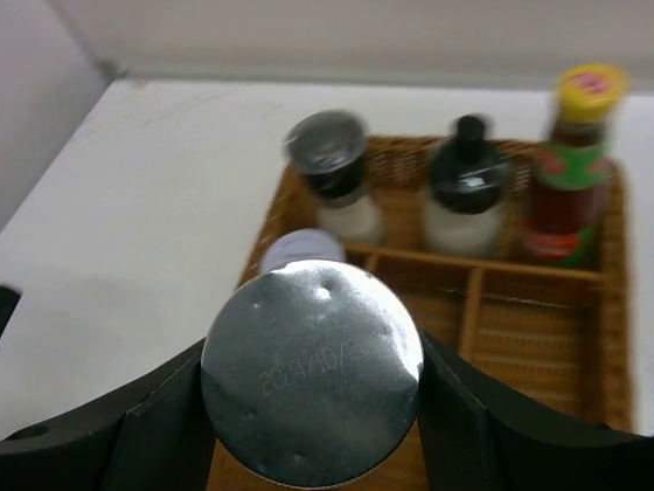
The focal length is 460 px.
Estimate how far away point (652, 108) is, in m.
0.466
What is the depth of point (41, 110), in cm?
68.1
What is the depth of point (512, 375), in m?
0.356
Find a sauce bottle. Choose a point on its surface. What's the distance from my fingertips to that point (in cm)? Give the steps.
Where the fingertips would meet: pixel (318, 344), depth ≈ 14.9 cm
Sauce bottle: pixel (571, 170), depth ≈ 26.9 cm
Forward = object depth - fingertip depth = 26.9 - 14.9 = 12.0 cm
Right of the fingertips ≈ 14.6 cm
Down from the fingertips ≈ -8.7 cm
Distance = sqrt(forward^2 + right^2 + down^2) = sqrt(12.0^2 + 14.6^2 + (-8.7)^2) = 20.8 cm
